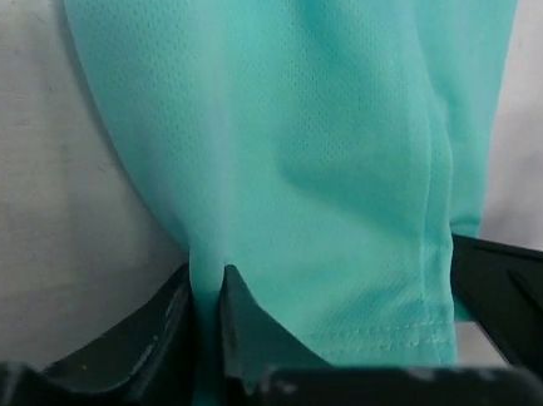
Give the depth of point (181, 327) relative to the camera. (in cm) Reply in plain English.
From the viewpoint of this photo, point (181, 327) is 9.7 cm away.
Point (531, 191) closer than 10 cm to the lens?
no
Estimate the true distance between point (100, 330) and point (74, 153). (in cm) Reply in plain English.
The real-world distance between point (100, 330) and point (74, 153) is approximately 5.0 cm.
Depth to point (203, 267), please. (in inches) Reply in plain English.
Relative to the camera, point (203, 267) sits at a depth of 5.2 in.
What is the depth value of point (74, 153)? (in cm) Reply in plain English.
From where the picture was taken, point (74, 153) is about 11.5 cm away.
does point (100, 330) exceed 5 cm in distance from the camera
yes
